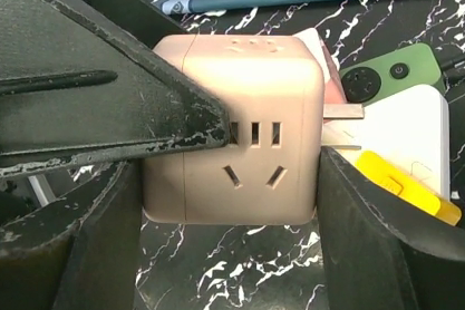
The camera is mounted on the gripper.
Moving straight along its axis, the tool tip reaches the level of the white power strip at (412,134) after 112 millimetres.
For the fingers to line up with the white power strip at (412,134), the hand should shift 134 millimetres to the right.
